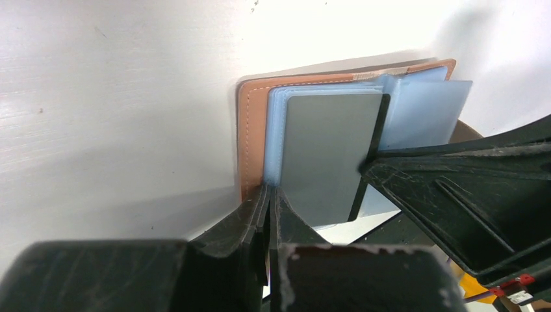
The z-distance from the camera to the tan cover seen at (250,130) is 12.9 cm.
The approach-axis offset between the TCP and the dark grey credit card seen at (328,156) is 1.4 cm.
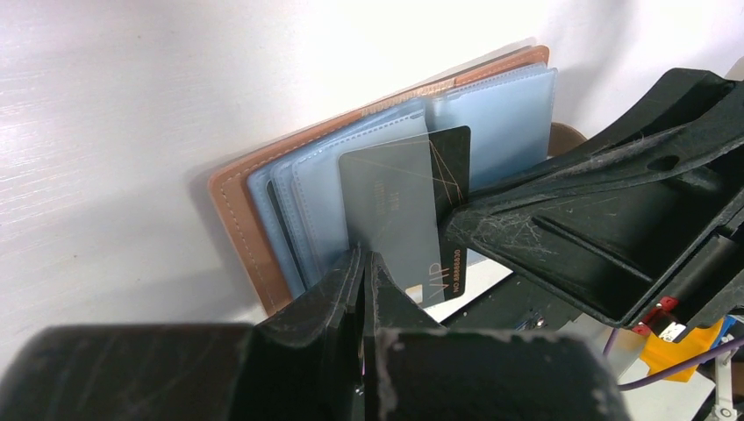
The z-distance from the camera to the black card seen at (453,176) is 15.3 cm.
